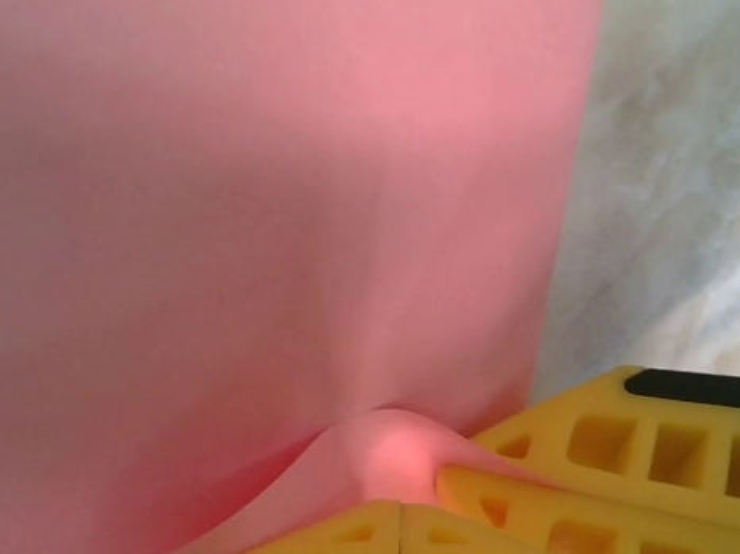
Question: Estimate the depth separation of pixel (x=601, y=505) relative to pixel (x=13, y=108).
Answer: 2.3 centimeters

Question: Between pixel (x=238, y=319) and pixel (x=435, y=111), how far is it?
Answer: 4.0 centimeters

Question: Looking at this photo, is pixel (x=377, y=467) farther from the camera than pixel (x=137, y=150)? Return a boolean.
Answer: True

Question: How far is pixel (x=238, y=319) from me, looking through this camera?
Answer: 8.1 centimeters

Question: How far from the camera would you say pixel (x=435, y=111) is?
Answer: 9.0 centimeters

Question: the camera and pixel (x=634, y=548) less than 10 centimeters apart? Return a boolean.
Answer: True

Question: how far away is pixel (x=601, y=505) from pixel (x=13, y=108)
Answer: 8.3 centimeters

